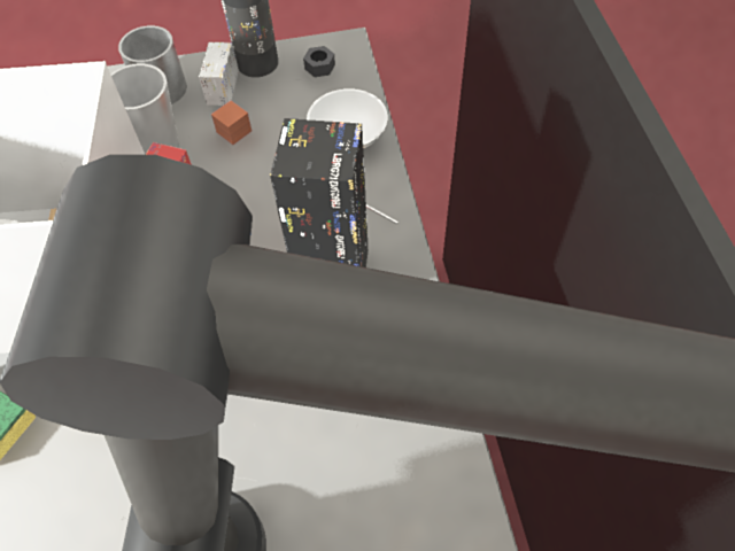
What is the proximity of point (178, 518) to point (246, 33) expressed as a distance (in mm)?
687

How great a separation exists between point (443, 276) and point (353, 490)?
986 millimetres

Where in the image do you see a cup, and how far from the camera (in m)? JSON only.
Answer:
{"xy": [153, 114], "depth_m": 0.857}

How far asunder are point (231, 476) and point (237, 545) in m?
0.10

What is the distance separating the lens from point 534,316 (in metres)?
0.28

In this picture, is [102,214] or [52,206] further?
[52,206]

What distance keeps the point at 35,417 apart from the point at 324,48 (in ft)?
2.00

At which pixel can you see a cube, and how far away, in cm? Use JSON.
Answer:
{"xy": [231, 122], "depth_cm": 92.1}

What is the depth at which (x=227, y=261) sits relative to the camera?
0.26m

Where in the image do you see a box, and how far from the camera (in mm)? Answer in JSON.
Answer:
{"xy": [218, 74], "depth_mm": 944}

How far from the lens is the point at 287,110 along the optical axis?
3.204 ft

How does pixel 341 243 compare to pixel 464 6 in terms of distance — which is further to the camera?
pixel 464 6

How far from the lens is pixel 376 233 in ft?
2.83

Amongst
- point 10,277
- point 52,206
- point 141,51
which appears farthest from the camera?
point 141,51

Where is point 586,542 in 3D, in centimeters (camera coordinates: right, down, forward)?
(30.1, 36.7, 98.5)

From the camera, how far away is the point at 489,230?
119.9 cm

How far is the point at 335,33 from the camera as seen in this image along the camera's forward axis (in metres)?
1.06

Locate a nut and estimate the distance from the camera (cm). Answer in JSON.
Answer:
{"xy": [319, 61], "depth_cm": 102.7}

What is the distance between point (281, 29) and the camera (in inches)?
83.37

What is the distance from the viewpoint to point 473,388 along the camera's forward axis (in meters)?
0.27

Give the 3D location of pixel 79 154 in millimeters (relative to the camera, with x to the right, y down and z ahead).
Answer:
(-328, -138, 816)
